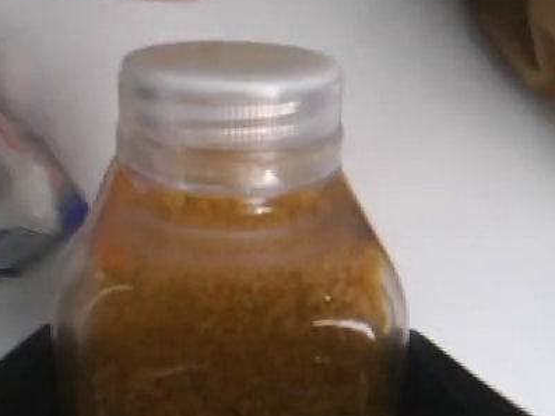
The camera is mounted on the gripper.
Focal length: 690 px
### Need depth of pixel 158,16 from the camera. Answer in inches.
11.7 inches

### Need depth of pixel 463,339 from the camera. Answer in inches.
11.5 inches

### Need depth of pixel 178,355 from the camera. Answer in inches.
3.5 inches

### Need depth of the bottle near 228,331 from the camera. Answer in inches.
3.5 inches

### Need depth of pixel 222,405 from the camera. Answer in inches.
3.6 inches

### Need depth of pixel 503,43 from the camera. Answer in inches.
11.4 inches

